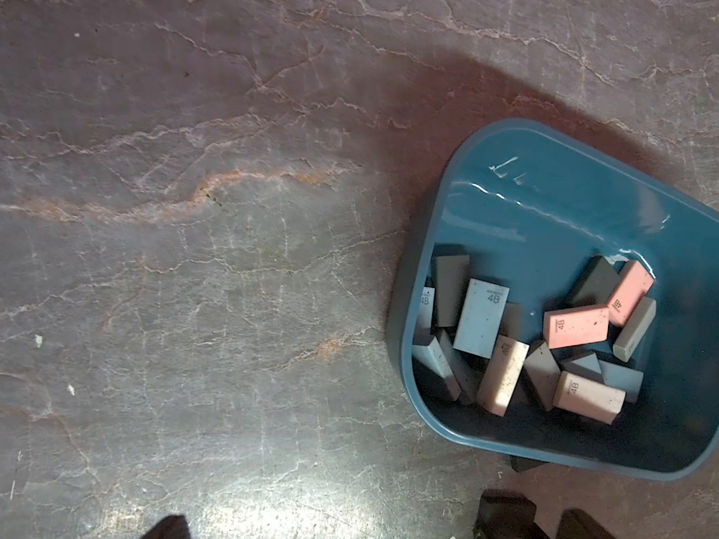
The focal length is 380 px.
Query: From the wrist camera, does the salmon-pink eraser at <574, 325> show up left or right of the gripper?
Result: For the salmon-pink eraser at <574, 325>, it's right.
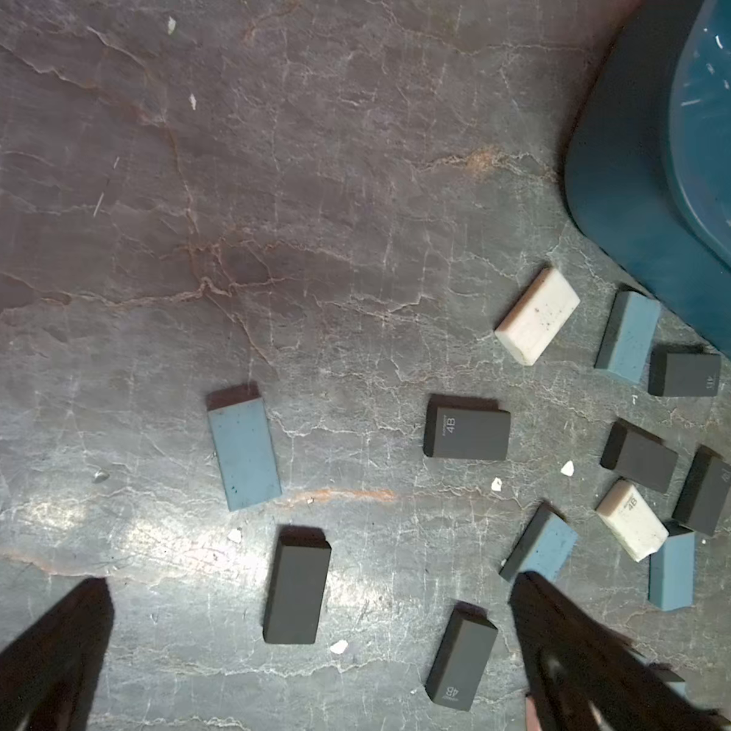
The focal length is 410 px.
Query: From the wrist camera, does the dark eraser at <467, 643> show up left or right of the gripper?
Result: For the dark eraser at <467, 643>, it's right.
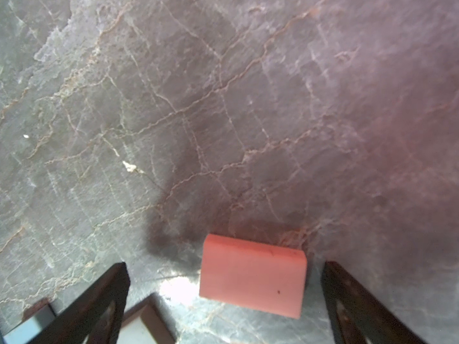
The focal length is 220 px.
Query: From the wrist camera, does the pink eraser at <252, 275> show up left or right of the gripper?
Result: For the pink eraser at <252, 275>, it's right.
